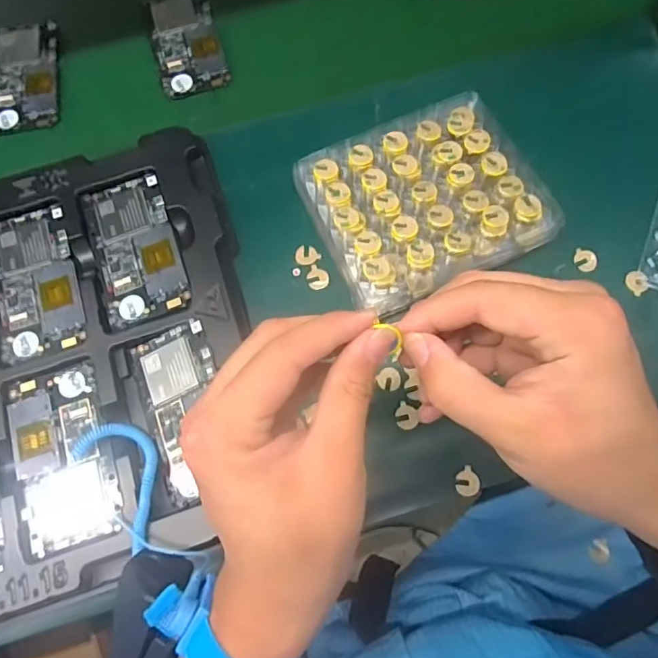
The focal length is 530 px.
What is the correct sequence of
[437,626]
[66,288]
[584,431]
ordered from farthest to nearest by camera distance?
[66,288] → [437,626] → [584,431]

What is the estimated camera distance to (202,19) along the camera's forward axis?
1.698ft

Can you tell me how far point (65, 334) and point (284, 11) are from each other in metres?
0.37

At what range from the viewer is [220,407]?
217 mm

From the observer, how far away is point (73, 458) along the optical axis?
1.290 ft

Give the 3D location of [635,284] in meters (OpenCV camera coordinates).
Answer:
(0.250, -0.037, 0.432)

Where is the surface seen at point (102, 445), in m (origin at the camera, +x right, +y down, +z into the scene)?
(-0.166, 0.085, 0.396)

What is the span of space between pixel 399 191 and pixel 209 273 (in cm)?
16.6

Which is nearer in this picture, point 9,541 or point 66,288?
point 9,541

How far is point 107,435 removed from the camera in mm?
398

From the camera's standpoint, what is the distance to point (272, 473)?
217mm

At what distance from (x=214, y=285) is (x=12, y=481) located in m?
0.20

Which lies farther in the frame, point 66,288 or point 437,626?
point 66,288

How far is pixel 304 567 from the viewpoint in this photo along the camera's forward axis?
22.2cm

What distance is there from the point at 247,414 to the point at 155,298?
23.1 centimetres

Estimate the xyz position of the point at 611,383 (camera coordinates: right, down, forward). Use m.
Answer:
(0.114, 0.022, 0.215)

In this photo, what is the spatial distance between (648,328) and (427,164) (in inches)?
8.63

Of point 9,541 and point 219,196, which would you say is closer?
point 9,541

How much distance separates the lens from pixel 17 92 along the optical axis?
1.621ft

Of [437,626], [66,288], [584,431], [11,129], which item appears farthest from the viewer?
[11,129]

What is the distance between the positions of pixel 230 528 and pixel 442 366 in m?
0.11

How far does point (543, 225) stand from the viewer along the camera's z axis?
413 mm

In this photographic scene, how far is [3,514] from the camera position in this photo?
385 mm
